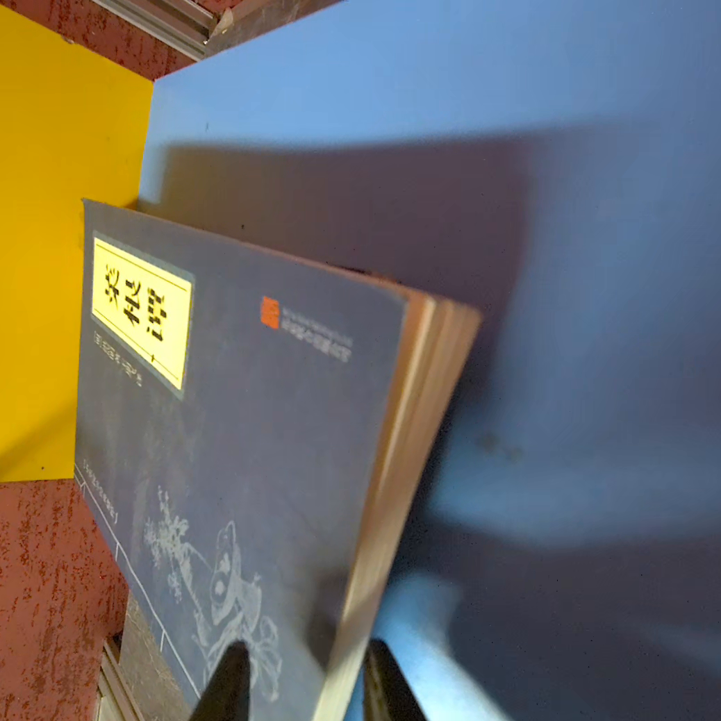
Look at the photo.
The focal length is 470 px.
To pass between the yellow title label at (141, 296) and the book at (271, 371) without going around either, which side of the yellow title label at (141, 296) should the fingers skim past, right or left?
right
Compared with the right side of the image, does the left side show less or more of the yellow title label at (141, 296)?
more
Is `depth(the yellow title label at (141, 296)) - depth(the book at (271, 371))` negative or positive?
positive
